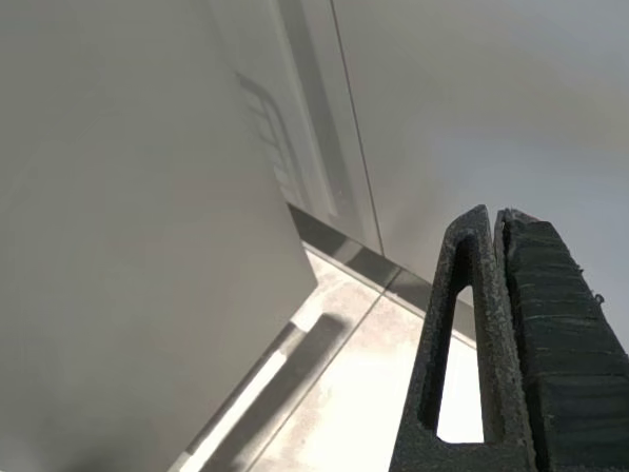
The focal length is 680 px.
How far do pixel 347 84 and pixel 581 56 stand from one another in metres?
0.249

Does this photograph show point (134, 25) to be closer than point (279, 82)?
Yes

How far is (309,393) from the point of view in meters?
0.820

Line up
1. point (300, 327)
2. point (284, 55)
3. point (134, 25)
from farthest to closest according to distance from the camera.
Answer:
point (300, 327), point (284, 55), point (134, 25)

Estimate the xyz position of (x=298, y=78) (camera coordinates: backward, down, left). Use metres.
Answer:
(-0.642, -0.144, 0.011)

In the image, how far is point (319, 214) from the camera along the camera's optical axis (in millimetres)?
874

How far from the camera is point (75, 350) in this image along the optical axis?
540 millimetres

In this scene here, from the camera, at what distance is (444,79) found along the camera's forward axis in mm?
490

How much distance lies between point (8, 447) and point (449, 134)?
40.2cm

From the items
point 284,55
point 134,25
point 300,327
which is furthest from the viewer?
point 300,327

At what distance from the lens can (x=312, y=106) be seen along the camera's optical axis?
0.667 metres

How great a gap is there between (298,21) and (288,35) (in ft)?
0.099

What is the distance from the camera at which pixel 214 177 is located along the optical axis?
57.2 centimetres

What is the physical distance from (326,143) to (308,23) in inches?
6.55

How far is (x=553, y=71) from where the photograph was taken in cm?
40.4

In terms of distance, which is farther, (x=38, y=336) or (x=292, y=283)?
(x=292, y=283)

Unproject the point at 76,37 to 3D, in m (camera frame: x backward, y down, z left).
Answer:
(-0.409, -0.109, 0.128)

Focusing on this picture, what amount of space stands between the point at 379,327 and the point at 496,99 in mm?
431

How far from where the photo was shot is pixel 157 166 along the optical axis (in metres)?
0.514

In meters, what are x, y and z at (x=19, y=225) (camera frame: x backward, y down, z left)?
(-0.443, -0.005, 0.171)

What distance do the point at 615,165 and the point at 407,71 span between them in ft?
0.576

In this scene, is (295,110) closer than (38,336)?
No

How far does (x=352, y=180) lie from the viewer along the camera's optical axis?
2.398 feet
